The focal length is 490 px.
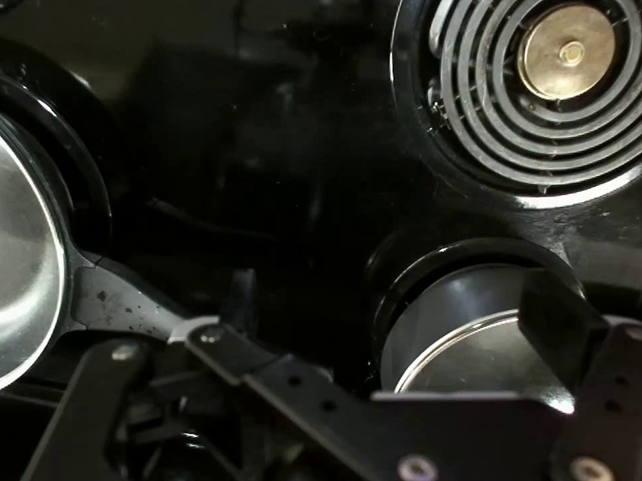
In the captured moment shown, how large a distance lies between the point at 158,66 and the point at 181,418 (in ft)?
1.006

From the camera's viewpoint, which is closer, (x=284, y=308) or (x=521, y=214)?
(x=521, y=214)

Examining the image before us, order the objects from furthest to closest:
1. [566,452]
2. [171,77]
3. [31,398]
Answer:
[31,398], [171,77], [566,452]

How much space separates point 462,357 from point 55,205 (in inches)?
11.40

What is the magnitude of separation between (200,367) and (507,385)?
306 millimetres

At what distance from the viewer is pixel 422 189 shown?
1.290 ft

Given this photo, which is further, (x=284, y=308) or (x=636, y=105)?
(x=284, y=308)

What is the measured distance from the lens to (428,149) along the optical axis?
0.377 m

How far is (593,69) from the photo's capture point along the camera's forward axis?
350mm

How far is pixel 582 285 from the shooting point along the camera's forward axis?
0.422 m

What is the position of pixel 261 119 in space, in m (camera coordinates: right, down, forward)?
(-0.046, -0.091, 0.370)

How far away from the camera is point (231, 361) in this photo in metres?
0.105

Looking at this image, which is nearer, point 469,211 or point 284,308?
point 469,211

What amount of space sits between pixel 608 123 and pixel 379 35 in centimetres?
18.0

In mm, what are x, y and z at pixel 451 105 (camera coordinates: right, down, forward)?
(93, -97, 358)

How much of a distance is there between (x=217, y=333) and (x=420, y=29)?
0.300m

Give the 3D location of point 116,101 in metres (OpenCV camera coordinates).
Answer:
(-0.154, -0.105, 0.363)

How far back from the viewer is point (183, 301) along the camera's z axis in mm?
429

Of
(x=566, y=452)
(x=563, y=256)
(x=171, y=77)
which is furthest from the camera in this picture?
(x=563, y=256)

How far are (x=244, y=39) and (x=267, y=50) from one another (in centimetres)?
1.8

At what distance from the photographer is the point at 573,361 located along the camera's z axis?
0.134m

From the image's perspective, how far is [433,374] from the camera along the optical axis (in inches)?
13.69

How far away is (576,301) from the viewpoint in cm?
13.8
